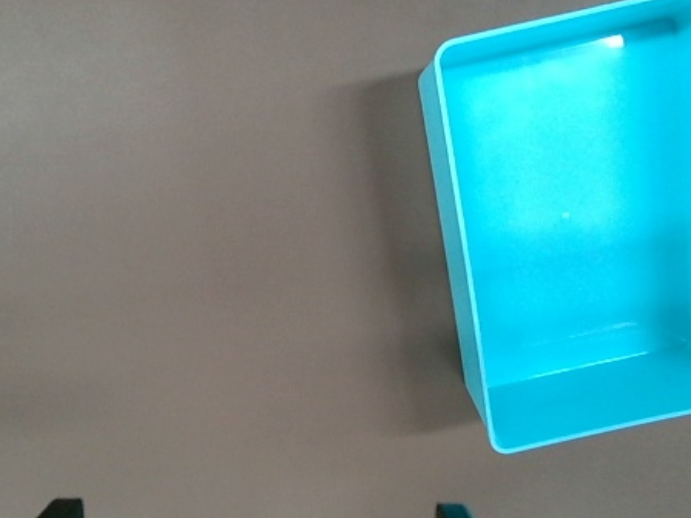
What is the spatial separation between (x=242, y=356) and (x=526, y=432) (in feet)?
0.847

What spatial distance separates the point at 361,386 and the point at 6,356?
0.334 meters

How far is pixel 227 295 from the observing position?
0.540 m

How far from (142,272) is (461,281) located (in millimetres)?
279

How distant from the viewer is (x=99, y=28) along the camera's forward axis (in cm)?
48.7

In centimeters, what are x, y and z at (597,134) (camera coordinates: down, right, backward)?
(-10.8, 22.0, -54.5)

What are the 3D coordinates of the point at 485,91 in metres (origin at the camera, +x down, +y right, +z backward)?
(-0.142, 0.118, -0.528)

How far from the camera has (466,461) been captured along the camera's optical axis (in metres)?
0.596

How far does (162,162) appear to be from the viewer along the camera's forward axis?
51.2cm

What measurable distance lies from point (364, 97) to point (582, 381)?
1.071 ft

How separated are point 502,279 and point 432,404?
0.451ft

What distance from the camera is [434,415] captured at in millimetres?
583

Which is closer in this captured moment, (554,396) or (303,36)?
(303,36)

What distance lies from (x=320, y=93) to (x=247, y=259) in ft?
0.516

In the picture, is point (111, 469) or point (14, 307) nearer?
point (14, 307)

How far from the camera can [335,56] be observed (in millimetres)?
511

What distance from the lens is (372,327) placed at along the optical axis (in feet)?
1.836

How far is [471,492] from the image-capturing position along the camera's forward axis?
60.3cm

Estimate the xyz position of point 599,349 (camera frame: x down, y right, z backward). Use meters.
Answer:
(0.087, 0.243, -0.585)

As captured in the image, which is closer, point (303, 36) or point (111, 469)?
point (303, 36)

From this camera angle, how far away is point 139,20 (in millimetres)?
489
